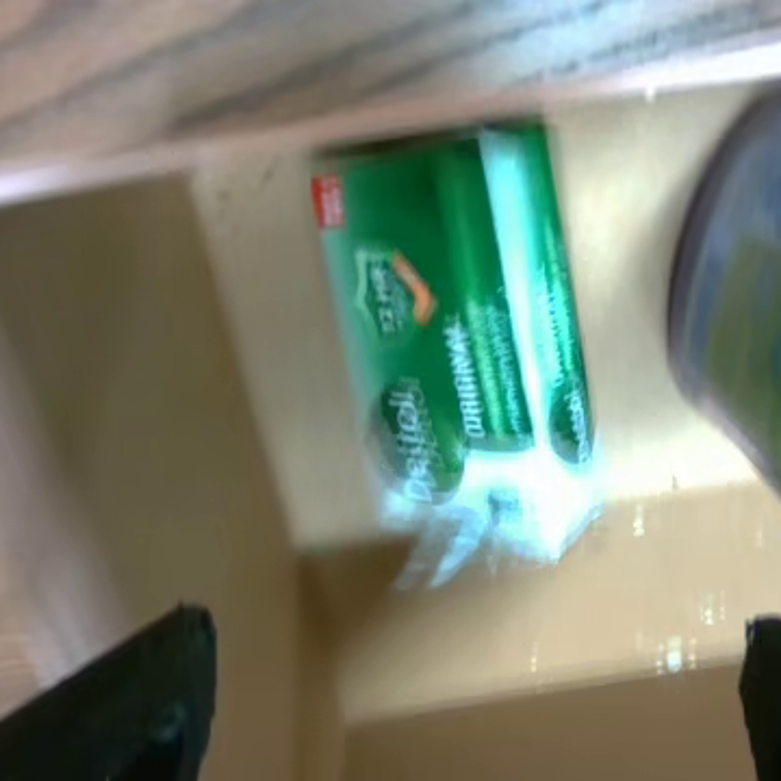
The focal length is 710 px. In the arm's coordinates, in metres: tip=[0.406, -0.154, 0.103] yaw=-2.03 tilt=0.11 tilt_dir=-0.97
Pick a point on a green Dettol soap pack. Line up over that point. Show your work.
Green Dettol soap pack: pixel (437, 215)
Where the gripper would land: (468, 431)
Error right in the picture ≈ -0.006 m
Error up in the picture ≈ 0.048 m
Picture right, in the arm's axes = (cos(yaw), sin(yaw)) = (cos(-2.03), sin(-2.03)) = (-0.443, -0.896)
Picture up, in the arm's axes = (-sin(yaw), cos(yaw)) = (0.896, -0.443)
Move = error right × picture right + error up × picture up = -0.006 × (-0.443, -0.896) + 0.048 × (0.896, -0.443) = (0.046, -0.016) m
Target = tip + move = (0.406, -0.154) + (0.046, -0.016) = (0.452, -0.170) m
Distance to move = √(0.046² + (-0.016)²) = 0.049 m
Already lined up (within 0.02 m)? 0.049 ≥ 0.02, so no
